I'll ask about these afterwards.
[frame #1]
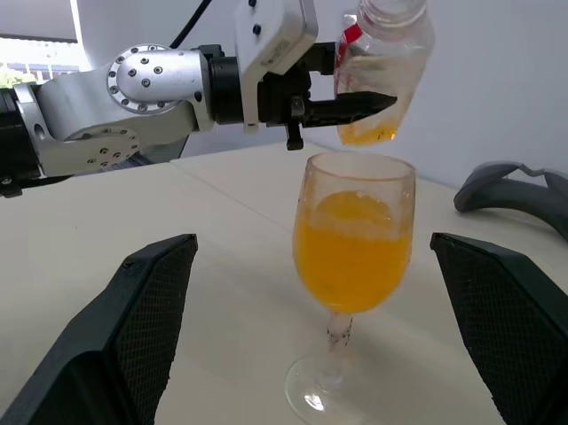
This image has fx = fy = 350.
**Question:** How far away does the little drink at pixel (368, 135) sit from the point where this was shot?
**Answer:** 284 mm

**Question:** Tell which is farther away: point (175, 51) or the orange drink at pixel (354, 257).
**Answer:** point (175, 51)

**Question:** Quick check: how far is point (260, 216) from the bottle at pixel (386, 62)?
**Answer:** 328 mm

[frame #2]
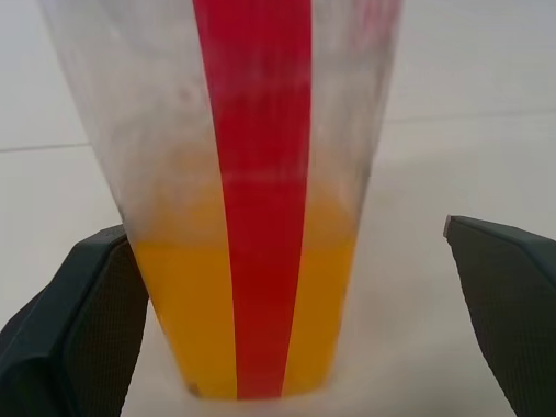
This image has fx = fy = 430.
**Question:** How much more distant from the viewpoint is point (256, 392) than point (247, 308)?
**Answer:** 28 mm

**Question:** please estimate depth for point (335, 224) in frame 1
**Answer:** 177 mm

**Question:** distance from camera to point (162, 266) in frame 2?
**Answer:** 73 mm

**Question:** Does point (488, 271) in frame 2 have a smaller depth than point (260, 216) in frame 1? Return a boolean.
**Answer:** true

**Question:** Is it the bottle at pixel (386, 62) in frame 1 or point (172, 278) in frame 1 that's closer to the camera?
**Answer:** point (172, 278) in frame 1

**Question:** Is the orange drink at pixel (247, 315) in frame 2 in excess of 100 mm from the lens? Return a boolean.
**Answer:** false

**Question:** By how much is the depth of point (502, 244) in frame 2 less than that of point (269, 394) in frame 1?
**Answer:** 167 mm

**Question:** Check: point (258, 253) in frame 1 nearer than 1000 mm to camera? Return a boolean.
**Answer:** true

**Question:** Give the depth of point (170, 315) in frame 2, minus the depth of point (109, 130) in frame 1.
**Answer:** -141 mm

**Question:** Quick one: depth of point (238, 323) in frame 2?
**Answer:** 84 mm

